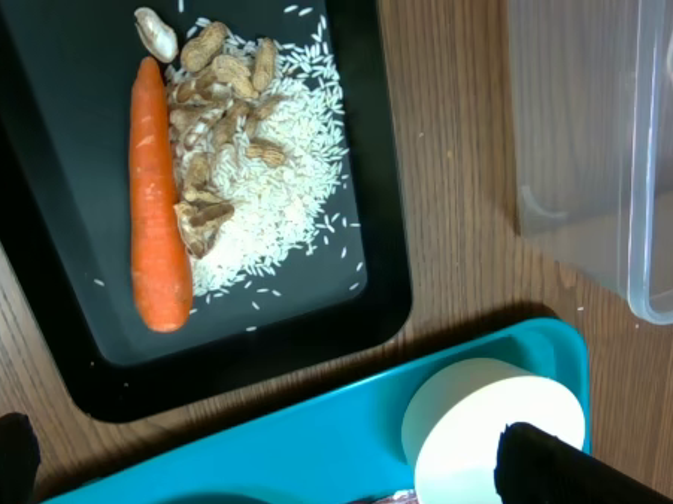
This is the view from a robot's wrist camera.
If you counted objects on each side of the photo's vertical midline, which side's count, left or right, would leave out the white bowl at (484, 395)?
Left.
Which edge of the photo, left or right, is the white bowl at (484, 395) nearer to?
Right.
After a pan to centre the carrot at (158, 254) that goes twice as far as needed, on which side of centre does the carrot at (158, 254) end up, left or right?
Right.
